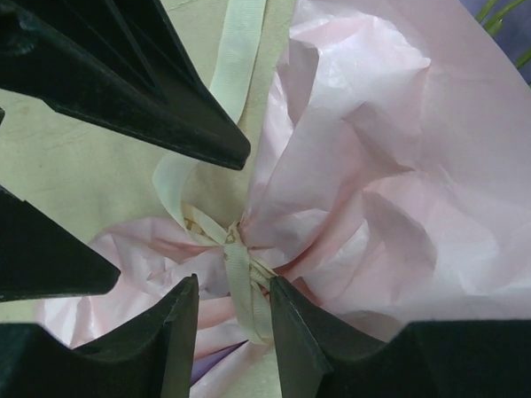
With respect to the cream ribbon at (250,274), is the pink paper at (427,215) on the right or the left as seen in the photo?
Right

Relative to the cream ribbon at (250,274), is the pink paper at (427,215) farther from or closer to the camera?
Closer

